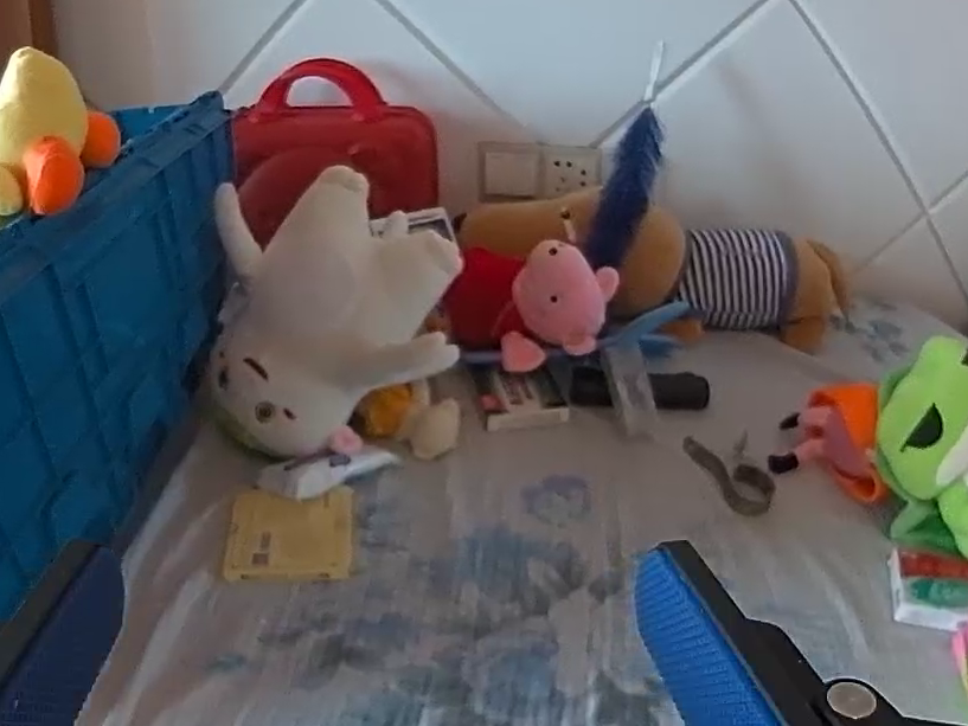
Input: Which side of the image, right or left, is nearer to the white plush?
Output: left
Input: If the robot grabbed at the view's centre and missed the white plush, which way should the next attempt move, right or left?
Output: left
